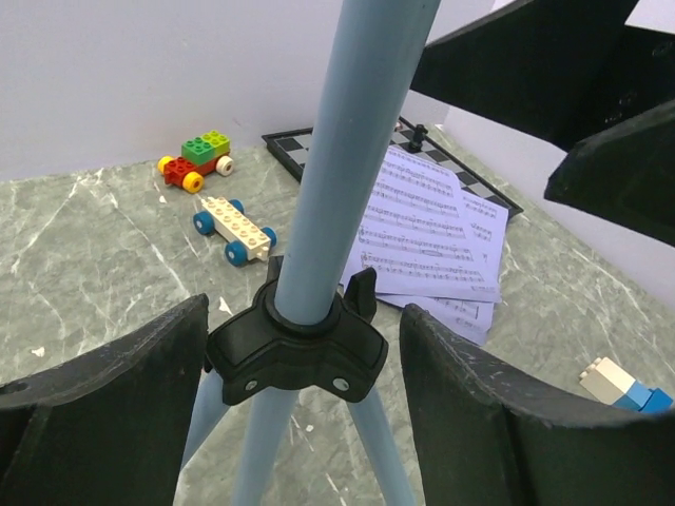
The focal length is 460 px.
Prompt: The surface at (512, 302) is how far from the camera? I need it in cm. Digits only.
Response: 61.7

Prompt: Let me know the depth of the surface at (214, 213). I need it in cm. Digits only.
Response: 55.9

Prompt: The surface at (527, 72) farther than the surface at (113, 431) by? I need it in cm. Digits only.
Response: 9.3

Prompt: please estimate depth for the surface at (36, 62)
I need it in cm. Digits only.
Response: 49.7

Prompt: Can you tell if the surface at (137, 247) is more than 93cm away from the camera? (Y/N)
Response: N

